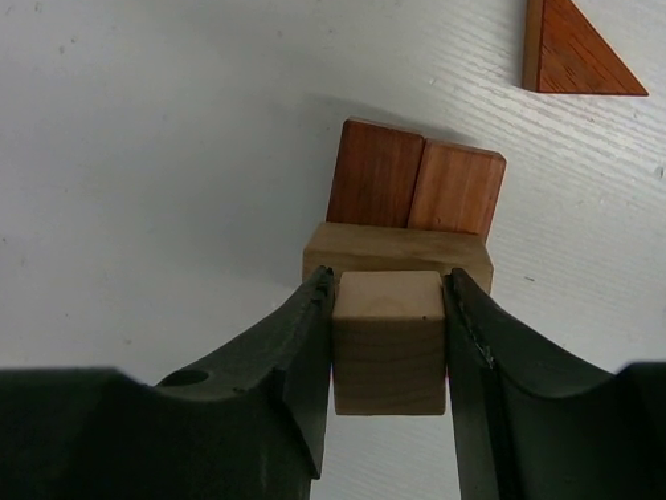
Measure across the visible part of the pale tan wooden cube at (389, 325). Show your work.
True size ≈ 3.7 cm
Endpoints: (389, 272), (389, 414)
Size in the image = 414 - 272 = 142 px
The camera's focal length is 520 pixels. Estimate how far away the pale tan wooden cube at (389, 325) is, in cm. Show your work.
Distance from the camera = focal length * true size / size in the image = 520 * 3.7 / 142 = 13.5 cm
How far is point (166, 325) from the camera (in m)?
0.249
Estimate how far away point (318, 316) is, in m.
0.110
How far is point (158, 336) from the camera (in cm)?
25.1
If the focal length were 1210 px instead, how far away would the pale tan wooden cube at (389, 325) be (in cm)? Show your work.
Distance from the camera = focal length * true size / size in the image = 1210 * 3.7 / 142 = 31.5 cm
